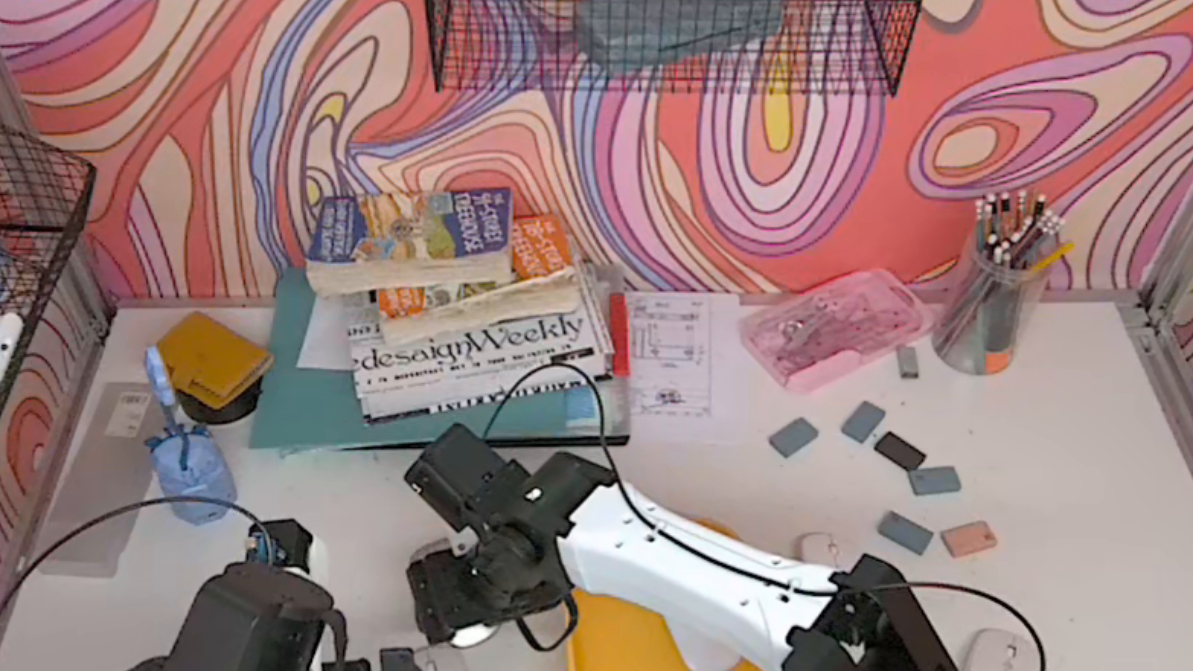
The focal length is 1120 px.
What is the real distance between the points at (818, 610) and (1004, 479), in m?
0.534
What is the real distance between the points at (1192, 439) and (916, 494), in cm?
31.5
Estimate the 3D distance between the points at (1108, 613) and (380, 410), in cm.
69.0
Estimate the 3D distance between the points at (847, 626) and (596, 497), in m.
0.178
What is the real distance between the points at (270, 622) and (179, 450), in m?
0.491
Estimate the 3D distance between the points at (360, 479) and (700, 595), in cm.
51.0
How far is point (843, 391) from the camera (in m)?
1.153
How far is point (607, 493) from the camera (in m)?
0.731
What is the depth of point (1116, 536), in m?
1.033
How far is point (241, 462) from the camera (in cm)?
109.0
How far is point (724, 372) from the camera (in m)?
1.163
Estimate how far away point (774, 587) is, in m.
0.636
